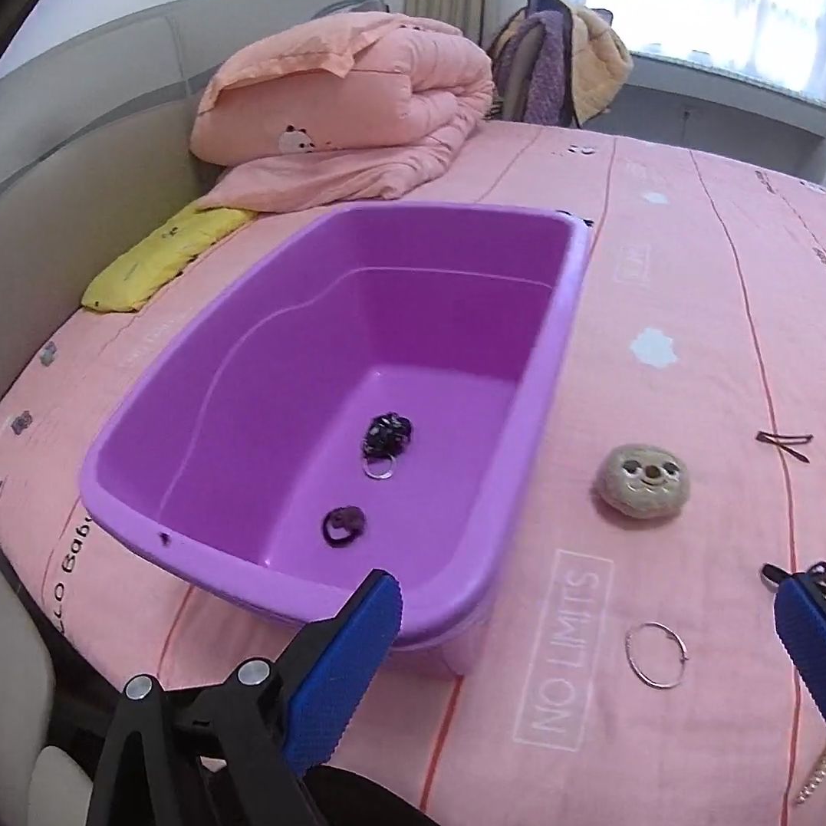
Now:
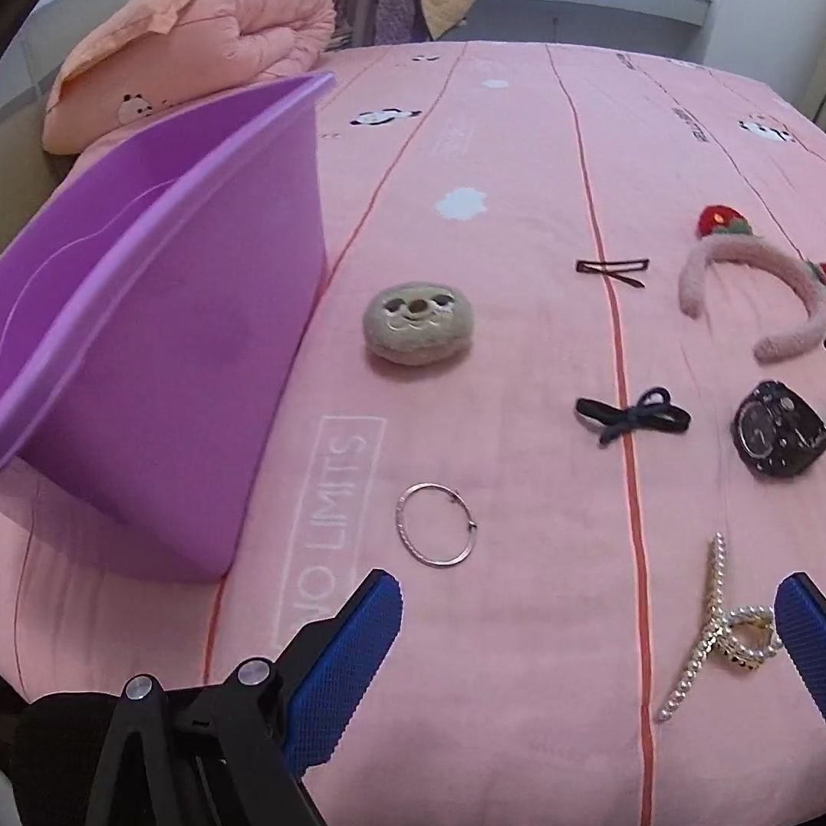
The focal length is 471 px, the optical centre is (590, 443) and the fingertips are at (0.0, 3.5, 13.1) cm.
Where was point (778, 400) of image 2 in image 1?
out of view
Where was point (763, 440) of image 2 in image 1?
out of view
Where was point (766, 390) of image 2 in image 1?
out of view
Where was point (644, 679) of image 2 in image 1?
[789, 775]
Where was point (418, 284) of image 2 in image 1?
[646, 447]
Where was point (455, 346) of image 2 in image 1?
[676, 508]
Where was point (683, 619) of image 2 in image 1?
[819, 735]
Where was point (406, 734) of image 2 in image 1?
[622, 807]
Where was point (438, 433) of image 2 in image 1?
[658, 580]
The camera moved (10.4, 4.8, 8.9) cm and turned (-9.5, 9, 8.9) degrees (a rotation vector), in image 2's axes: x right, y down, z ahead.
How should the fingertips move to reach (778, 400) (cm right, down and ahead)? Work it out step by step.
Same point in image 1: out of view, so can't triangulate
Estimated depth: about 29.2 cm
Right of the camera: about 12.4 cm
Down from the camera: about -2.8 cm
Offset = (right, down, depth) - fingertips = (12.4, -2.8, 29.2) - (0.0, 3.5, 13.1) = (12.4, -6.3, 16.1) cm
Would closing now pinch that exact spot? no
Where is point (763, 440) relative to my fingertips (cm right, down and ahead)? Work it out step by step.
Same point in image 1: out of view, so can't triangulate
Estimated depth: about 30.4 cm
Right of the camera: about 11.7 cm
Down from the camera: about -0.2 cm
Offset = (right, down, depth) - fingertips = (11.7, -0.2, 30.4) - (0.0, 3.5, 13.1) = (11.7, -3.7, 17.3) cm
Would closing now pinch that exact spot? no
